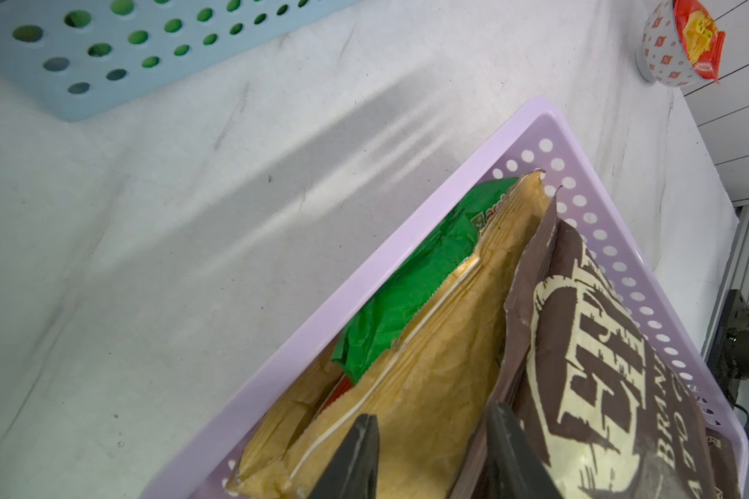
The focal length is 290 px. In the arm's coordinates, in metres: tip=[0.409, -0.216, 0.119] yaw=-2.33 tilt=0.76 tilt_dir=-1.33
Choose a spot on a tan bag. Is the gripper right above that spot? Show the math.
Tan bag: at (436, 357)
Spot straight below the gripper: (395, 407)
Error right in the image ~ 0.020 m
Error up in the image ~ 0.015 m
Image right, in the arm's axes = (cos(yaw), sin(yaw)) = (cos(-2.33), sin(-2.33)) = (-0.688, -0.725)
Image up, in the arm's axes = (-sin(yaw), cos(yaw)) = (0.725, -0.688)
Move = error right * image right + error up * image up = 0.020 * (-0.688, -0.725) + 0.015 * (0.725, -0.688) = (-0.003, -0.025) m
Goal = tip + move = (0.409, -0.216) + (-0.003, -0.025) = (0.406, -0.241) m
Distance to move = sqrt((-0.003)**2 + (-0.025)**2) = 0.025 m
Lined up (within 0.02 m)? 0.025 >= 0.02, so no
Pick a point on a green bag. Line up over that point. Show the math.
Green bag: at (413, 286)
Spot straight below the gripper: (395, 407)
Error right in the image ~ 0.019 m
Error up in the image ~ 0.045 m
Image right, in the arm's axes = (cos(yaw), sin(yaw)) = (cos(-2.33), sin(-2.33)) = (-0.688, -0.725)
Image up, in the arm's axes = (-sin(yaw), cos(yaw)) = (0.725, -0.688)
Move = error right * image right + error up * image up = 0.019 * (-0.688, -0.725) + 0.045 * (0.725, -0.688) = (0.020, -0.045) m
Goal = tip + move = (0.409, -0.216) + (0.020, -0.045) = (0.429, -0.261) m
Distance to move = sqrt(0.020**2 + (-0.045)**2) = 0.049 m
Lined up before moving (within 0.02 m)? 0.049 >= 0.02, so no
